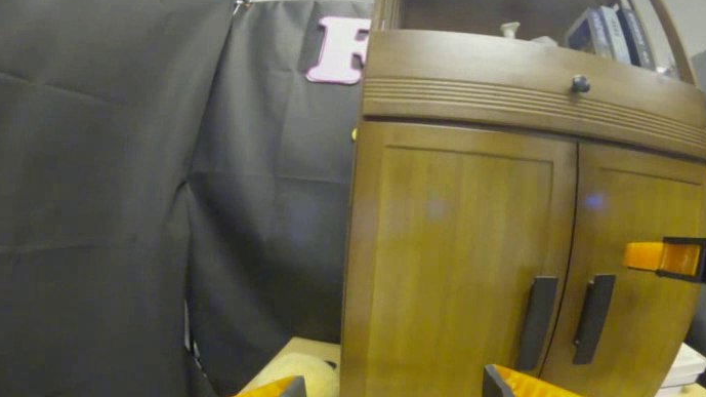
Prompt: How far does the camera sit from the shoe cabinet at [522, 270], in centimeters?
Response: 33.7 centimeters

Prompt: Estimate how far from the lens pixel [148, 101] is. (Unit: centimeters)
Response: 85.3 centimeters

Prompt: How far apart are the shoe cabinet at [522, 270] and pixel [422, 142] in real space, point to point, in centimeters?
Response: 20.7 centimeters

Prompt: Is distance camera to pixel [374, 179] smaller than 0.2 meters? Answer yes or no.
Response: no

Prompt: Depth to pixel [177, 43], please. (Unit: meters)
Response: 0.932 meters

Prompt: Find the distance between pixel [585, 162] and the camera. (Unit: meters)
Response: 0.326 meters

